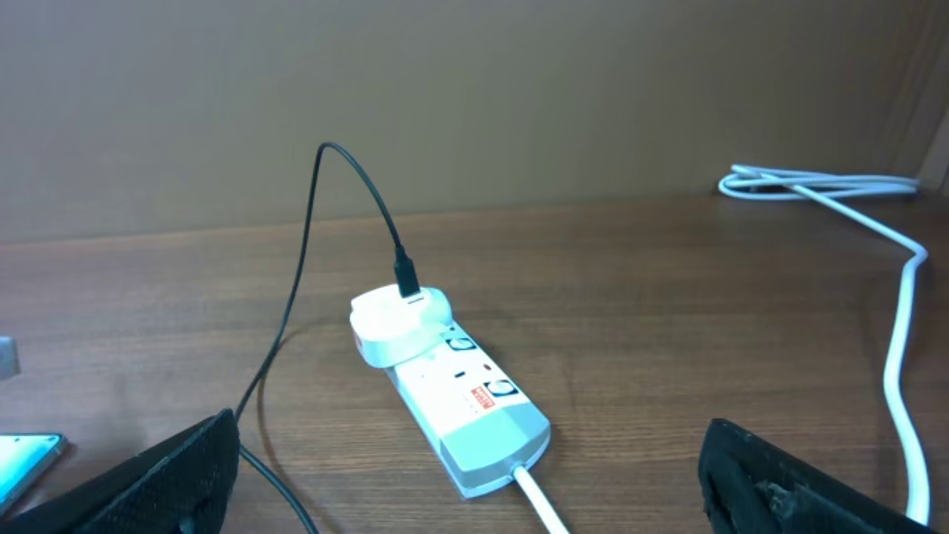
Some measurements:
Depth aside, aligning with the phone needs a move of 11.3 in to the left and 6.7 in down.
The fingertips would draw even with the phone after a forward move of 6.3 in.
